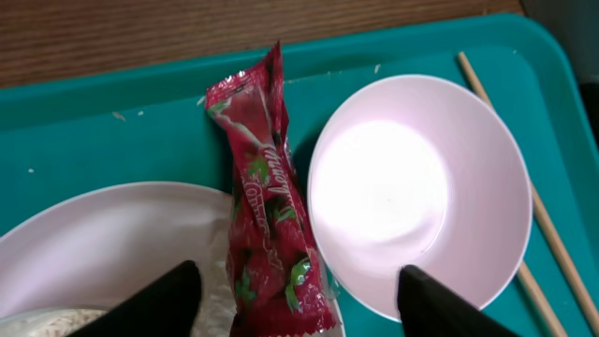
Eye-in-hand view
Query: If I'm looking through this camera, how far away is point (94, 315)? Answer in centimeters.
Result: 14.6 cm, roughly.
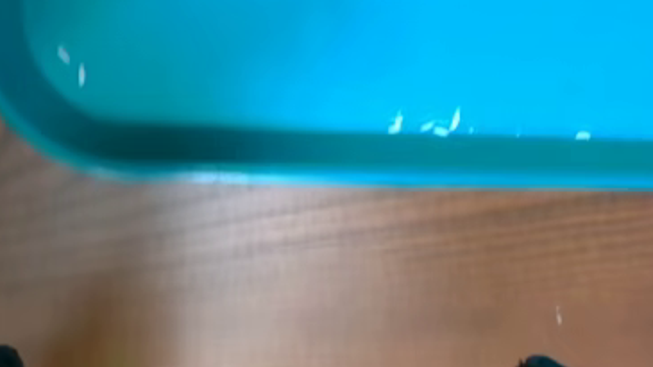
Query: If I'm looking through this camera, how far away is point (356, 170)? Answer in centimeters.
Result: 22.1 cm, roughly.
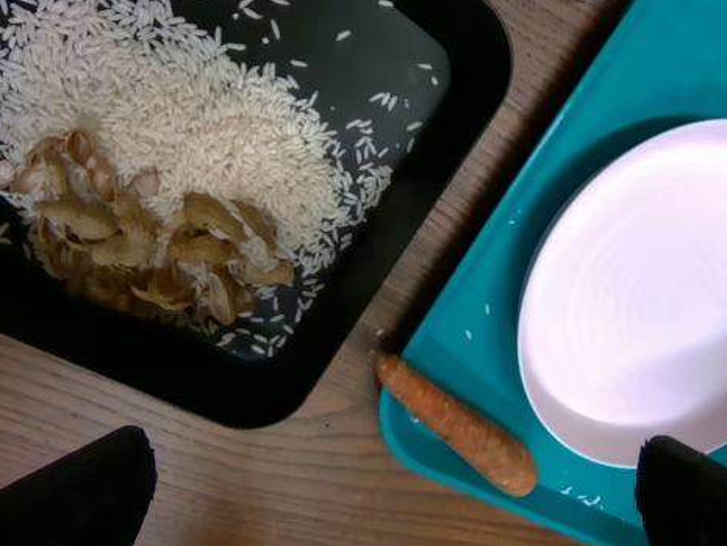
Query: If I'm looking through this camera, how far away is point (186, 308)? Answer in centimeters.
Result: 22.8 cm, roughly.
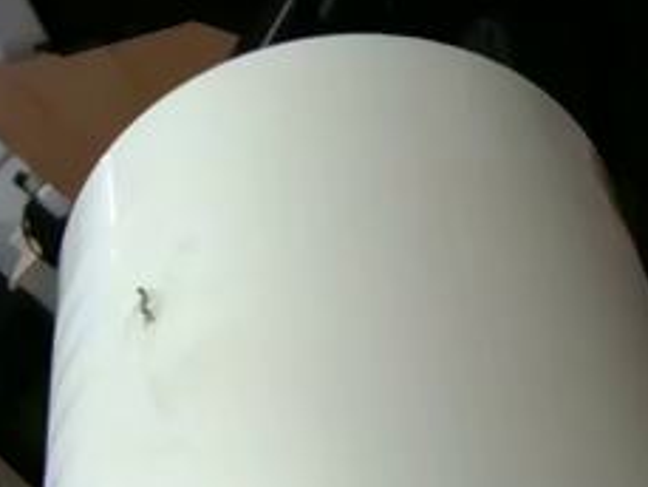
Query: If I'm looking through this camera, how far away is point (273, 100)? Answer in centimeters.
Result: 9.5 cm, roughly.
